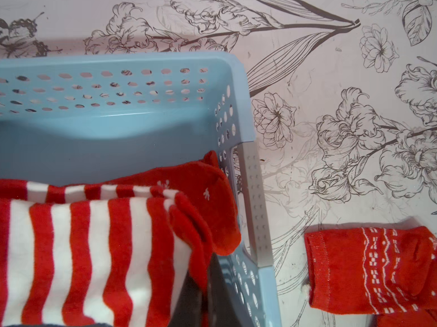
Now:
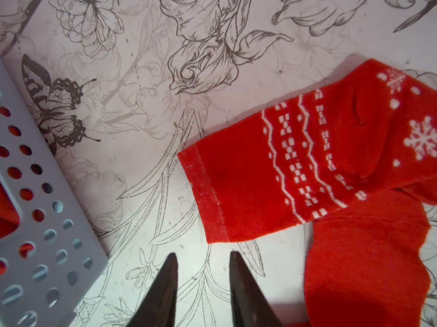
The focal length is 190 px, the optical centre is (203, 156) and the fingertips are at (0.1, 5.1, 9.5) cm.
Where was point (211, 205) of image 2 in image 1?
[323, 280]
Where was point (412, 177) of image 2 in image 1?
out of view
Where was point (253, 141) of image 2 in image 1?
[356, 246]
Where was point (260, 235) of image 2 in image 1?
[347, 313]
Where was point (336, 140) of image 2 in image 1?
[401, 265]
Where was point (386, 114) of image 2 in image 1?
[428, 261]
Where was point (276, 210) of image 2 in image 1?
[360, 298]
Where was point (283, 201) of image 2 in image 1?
[364, 293]
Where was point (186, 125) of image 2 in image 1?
[311, 216]
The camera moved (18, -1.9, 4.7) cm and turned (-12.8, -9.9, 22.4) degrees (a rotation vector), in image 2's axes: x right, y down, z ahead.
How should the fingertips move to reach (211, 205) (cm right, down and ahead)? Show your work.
Same point in image 1: (323, 280)
Lens distortion: small
Corrected for the turn = (323, 280) rotated by (12.8, 9.9, -22.4) degrees = (395, 179)
Parallax in x = 395 − 211 = 184 px
Pixels from centre = 395 − 203 = 192 px
Depth = (focal length × move right − pixels from centre × move ahead) ÷ parallax = (190 × 18 − 192 × 4.7) ÷ 184 = (3420 − 902.4) ÷ 184 = 2517.6 ÷ 184 = 13.7 cm
Right of the camera ≈ 0.6 cm
Down from the camera ≈ 3.3 cm
Offset = (right, down, depth) − fingertips = (0.6, 3.3, 13.7) − (0.1, 5.1, 9.5) = (0.5, -1.8, 4.2) cm
Between the fingers? no
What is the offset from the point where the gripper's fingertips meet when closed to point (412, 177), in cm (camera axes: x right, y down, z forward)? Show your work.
Same point in image 1: out of view, so can't triangulate
Estimated depth ≈ 11.8 cm
Right of the camera ≈ 13.1 cm
Down from the camera ≈ 1.2 cm
Offset = (right, down, depth) − fingertips = (13.1, 1.2, 11.8) − (0.1, 5.1, 9.5) = (13.0, -3.9, 2.3) cm
Between the fingers? no
